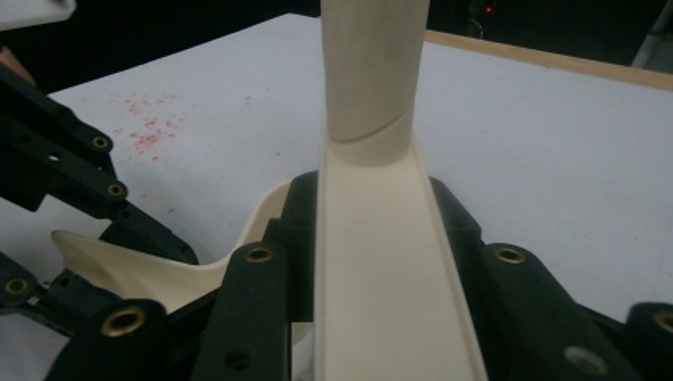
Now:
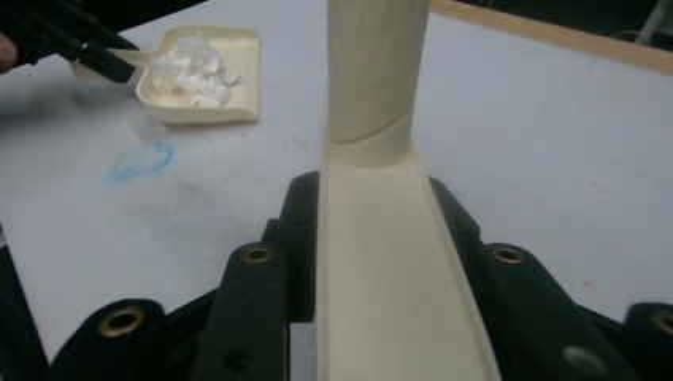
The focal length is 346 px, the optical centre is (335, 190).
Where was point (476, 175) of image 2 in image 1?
[648, 271]
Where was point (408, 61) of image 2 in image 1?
moved
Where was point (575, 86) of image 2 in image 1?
out of view
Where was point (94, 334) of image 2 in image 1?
on the gripper
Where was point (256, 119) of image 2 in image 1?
hidden
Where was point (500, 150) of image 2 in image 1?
[659, 228]
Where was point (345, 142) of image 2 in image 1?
moved
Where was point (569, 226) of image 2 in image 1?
out of view
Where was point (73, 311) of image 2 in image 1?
out of view
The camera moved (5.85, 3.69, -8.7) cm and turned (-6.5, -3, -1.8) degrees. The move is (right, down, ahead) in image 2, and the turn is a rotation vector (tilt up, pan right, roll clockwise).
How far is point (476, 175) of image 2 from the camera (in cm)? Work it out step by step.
Match in image 1: (648, 271)
Lens distortion: small
Corrected for the turn = (648, 271) rotated by (6.5, 3, 1.8) degrees = (673, 244)
Shift in x = 673 - 476 = 197 px
Pixels from centre = 673 - 335 = 338 px
Depth = (focal length · move right - pixels from centre · move ahead) / shift = (346 · 5.85 - 338 · (-8.7)) / 197 = (2024.1 - (-2940.6)) / 197 = 4964.7 / 197 = 25.2 cm
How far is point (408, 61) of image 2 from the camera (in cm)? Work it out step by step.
Match in image 1: it moved, so can't triangulate
Estimated depth ≈ 8.3 cm
